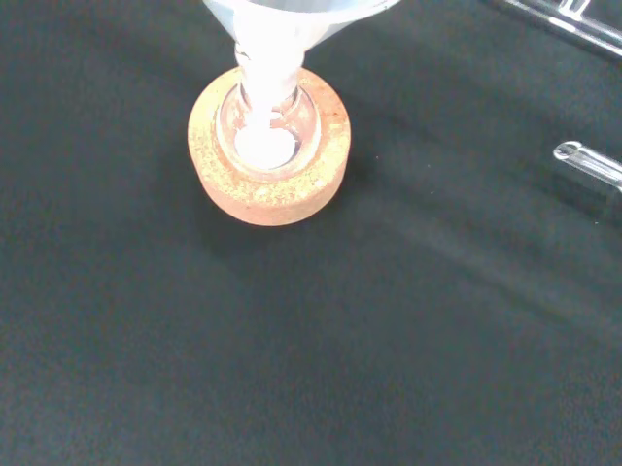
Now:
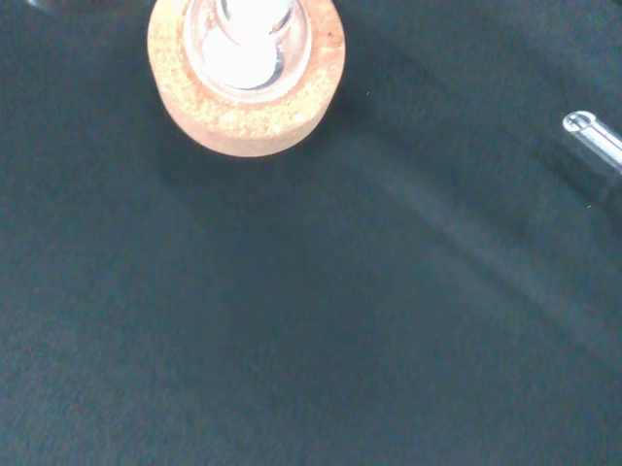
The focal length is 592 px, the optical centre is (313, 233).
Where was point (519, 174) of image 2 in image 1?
[524, 204]
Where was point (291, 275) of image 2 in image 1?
[334, 321]
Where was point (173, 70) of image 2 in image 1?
[211, 162]
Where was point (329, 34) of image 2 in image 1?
[335, 113]
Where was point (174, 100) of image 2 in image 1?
[215, 185]
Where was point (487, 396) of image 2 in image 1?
[535, 410]
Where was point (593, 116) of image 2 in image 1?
[579, 144]
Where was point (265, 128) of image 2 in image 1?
[293, 196]
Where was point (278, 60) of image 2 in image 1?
[295, 140]
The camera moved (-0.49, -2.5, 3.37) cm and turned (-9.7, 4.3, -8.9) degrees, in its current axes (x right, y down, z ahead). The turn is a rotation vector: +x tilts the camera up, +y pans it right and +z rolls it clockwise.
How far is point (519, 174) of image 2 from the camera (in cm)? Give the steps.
In image 1: (524, 204)
Lens distortion: small
Without the rotation = (524, 204) rotated by (9.7, -4.3, 8.9) degrees = (488, 134)
Parallax in y = 134 - 174 = -40 px
Pixels from centre = 134 - 233 = -99 px
Depth = (focal length * move down - pixels from centre * move ahead) / parallax = (592 * (-2.5) - (-99) * 3.37) / (-40) = (-1480 - (-333.63)) / (-40) = -1146.37 / (-40) = 28.7 cm
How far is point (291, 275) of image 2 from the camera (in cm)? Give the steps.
In image 1: (334, 321)
Lens distortion: small
Without the rotation = (334, 321) rotated by (9.7, -4.3, 8.9) degrees = (284, 219)
Parallax in y = 219 - 275 = -56 px
Pixels from centre = 219 - 233 = -14 px
Depth = (focal length * move down - pixels from centre * move ahead) / parallax = (592 * (-2.5) - (-14) * 3.37) / (-56) = (-1480 - (-47.18)) / (-56) = -1432.82 / (-56) = 25.6 cm
